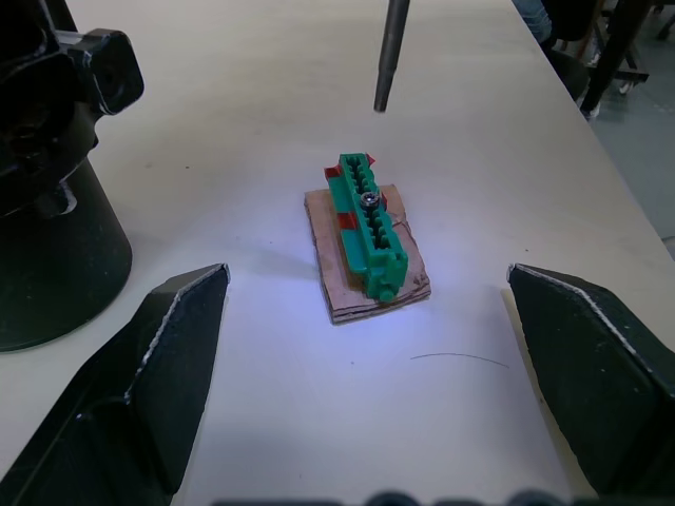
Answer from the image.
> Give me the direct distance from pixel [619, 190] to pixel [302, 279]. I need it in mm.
~112 millimeters
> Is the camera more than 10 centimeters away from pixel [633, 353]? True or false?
False.
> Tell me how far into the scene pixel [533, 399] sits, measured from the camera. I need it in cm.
Approximately 9.1 centimeters.
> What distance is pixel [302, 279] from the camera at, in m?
About 0.115 meters.
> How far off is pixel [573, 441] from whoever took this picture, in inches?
3.0 inches from the camera.
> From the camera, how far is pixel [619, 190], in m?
0.139 meters, roughly.
